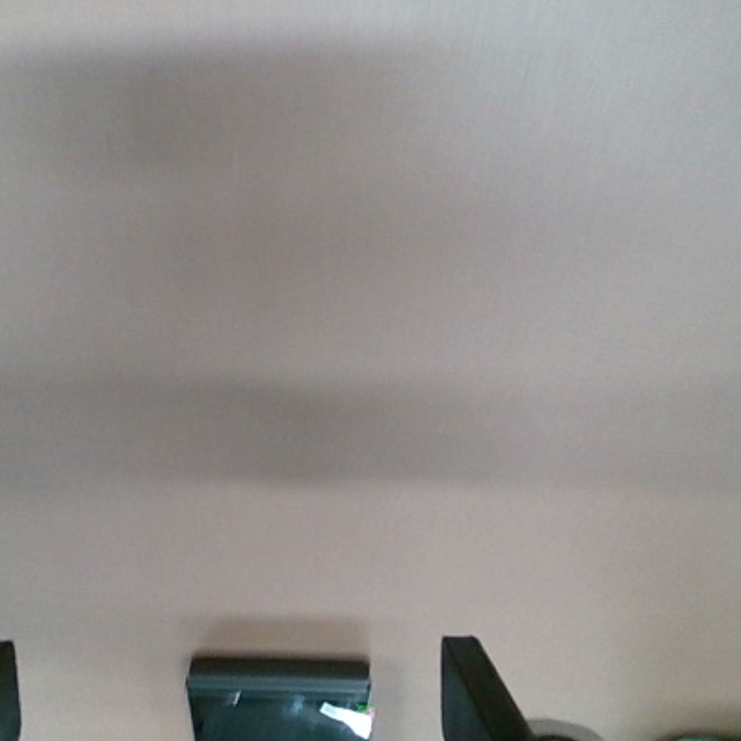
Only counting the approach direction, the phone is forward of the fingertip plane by 11.3 centimetres.
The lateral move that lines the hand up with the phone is 1.3 centimetres right.
